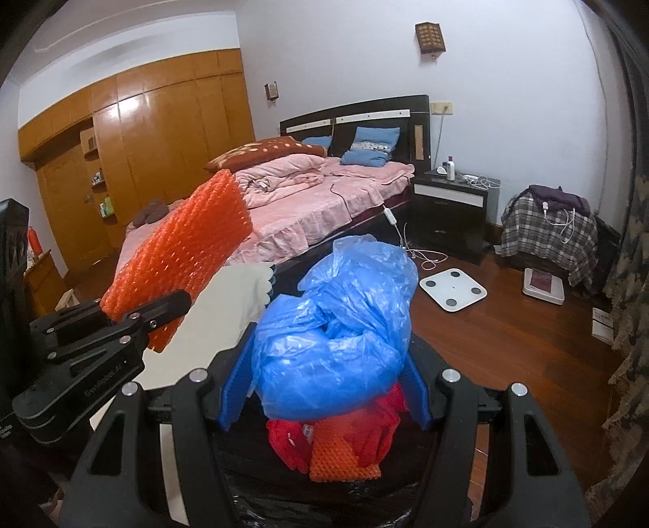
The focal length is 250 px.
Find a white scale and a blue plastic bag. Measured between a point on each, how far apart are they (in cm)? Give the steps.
White scale: at (451, 288), depth ≈ 114.1 cm
Blue plastic bag: at (329, 349), depth ≈ 8.8 cm
Offset across the image ≈ 64.3 cm
Depth offset = 114.1 - 8.8 = 105.3 cm
Straight-line distance = √(offset across the image² + depth offset²) = √(64.3² + 105.3²) = 123.4 cm
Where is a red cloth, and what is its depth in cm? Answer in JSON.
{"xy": [287, 440], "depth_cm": 29.3}
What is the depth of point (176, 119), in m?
2.420
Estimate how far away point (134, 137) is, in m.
2.135
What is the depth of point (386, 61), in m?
1.374
